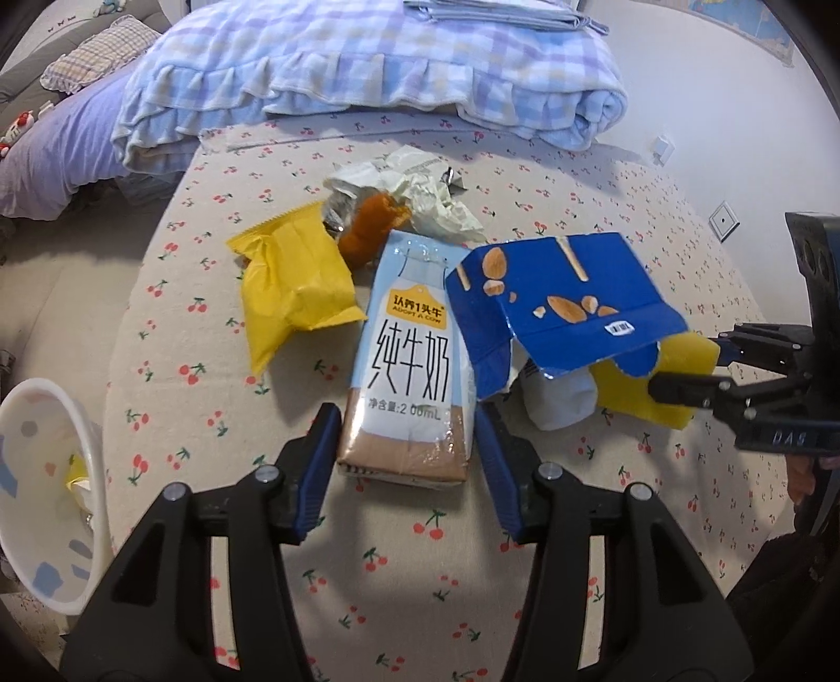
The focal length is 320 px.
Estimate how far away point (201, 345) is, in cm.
16.0
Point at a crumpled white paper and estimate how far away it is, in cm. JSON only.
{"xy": [426, 194], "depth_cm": 18.5}
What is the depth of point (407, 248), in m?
0.162
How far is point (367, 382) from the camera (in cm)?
11.9
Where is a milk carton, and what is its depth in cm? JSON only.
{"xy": [407, 362], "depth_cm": 12.7}
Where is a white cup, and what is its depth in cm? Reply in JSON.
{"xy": [559, 404], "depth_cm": 14.2}
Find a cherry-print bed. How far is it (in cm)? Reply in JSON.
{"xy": [612, 458], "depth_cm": 15.7}
